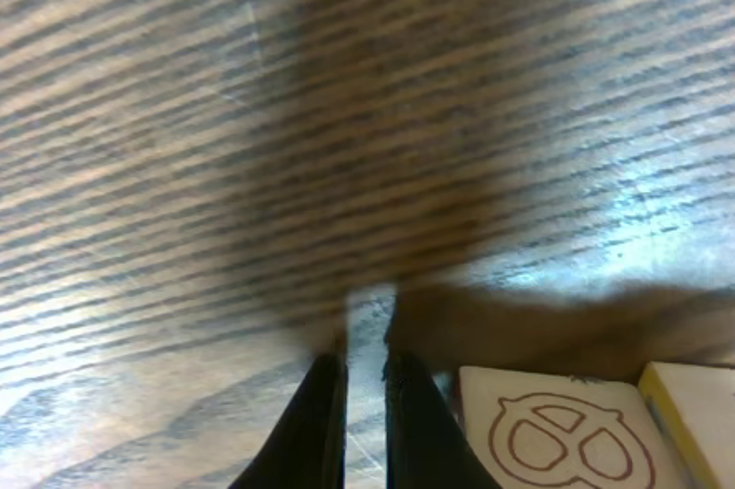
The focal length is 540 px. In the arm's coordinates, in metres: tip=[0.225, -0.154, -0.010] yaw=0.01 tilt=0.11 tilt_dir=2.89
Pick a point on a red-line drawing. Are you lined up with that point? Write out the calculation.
Red-line drawing: pixel (563, 416)
Where the gripper would land: (355, 374)
Gap right in the picture ≈ 0.033 m
Gap up in the picture ≈ 0.006 m (measured in the arm's xy plane; from this camera angle, the point appears below the landing spot)
Picture right, in the arm's axes = (cos(yaw), sin(yaw)) = (cos(0.01), sin(0.01)) = (1.000, 0.010)
Picture up, in the arm's axes = (-sin(yaw), cos(yaw)) = (-0.010, 1.000)
Move = gap right × picture right + gap up × picture up = 0.033 × (1.000, 0.010) + 0.006 × (-0.010, 1.000) = (0.033, 0.006) m
Goal = tip + move = (0.225, -0.154) + (0.033, 0.006) = (0.258, -0.148) m
Distance to move = √(0.033² + 0.006²) = 0.034 m
Lined up (within 0.02 m)? 0.034 ≥ 0.02, so no
